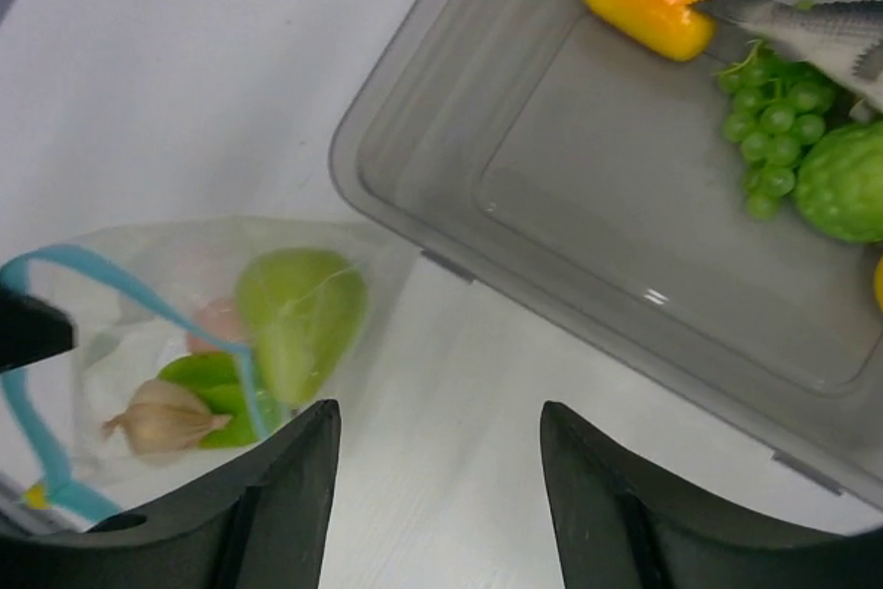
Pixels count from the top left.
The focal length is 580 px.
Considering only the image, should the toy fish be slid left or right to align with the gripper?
Left.
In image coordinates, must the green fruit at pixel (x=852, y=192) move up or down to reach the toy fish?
Up.
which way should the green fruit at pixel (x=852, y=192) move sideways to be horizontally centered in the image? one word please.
Left.
